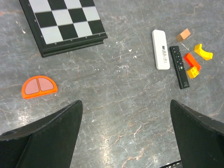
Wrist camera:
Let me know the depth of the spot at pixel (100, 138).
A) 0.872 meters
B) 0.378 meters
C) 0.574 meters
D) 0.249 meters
B) 0.378 meters
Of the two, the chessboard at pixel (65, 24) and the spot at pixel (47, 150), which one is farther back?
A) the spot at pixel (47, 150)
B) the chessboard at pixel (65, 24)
B) the chessboard at pixel (65, 24)
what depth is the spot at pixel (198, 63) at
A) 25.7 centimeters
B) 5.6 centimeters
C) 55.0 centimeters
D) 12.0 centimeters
C) 55.0 centimeters
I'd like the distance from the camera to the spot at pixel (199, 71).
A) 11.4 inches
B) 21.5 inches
B) 21.5 inches
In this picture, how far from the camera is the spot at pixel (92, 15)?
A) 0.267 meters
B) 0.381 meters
B) 0.381 meters
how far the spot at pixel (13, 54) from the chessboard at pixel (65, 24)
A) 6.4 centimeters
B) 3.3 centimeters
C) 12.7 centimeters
C) 12.7 centimeters
